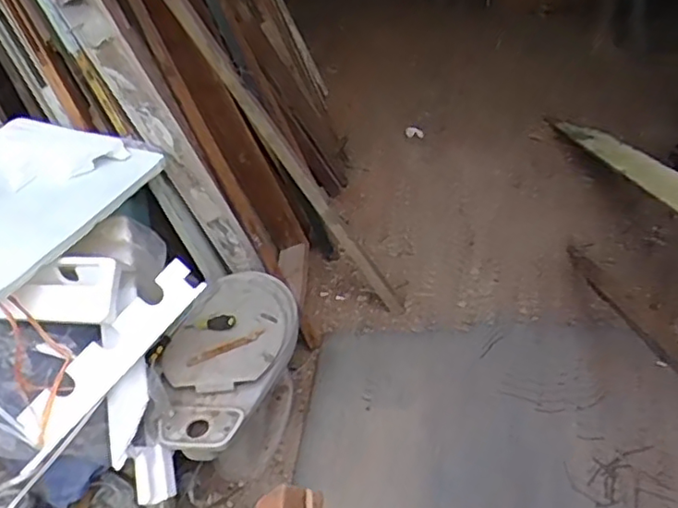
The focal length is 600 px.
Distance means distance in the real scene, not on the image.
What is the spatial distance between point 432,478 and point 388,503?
0.154m

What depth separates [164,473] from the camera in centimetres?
145.0

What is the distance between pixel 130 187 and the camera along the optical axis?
166.4 centimetres

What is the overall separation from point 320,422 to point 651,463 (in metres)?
0.956

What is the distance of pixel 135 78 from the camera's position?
1592 millimetres

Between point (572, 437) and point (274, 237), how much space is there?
4.370 feet

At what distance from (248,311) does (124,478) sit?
51.8 centimetres

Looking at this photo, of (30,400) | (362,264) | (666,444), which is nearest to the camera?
(30,400)

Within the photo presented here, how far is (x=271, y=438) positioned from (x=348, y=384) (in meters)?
0.325

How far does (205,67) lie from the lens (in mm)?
1922

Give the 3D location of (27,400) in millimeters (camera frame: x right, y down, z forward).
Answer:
(-694, 326, 1345)

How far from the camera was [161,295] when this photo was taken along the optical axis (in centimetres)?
144.3

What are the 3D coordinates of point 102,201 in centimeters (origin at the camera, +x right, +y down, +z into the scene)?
(-67.2, -14.8, 171.4)

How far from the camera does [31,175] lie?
1.665m

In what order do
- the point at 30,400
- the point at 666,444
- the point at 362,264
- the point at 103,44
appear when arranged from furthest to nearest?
the point at 362,264 > the point at 666,444 > the point at 103,44 > the point at 30,400

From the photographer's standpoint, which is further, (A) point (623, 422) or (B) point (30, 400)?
(A) point (623, 422)

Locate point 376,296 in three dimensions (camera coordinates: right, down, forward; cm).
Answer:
(14.5, 16.3, 234.3)

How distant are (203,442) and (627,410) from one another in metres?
1.254

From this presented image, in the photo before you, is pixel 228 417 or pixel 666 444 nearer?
pixel 228 417

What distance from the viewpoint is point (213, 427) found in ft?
4.672

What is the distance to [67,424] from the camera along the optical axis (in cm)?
136.1

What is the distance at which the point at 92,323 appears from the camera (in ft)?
4.684
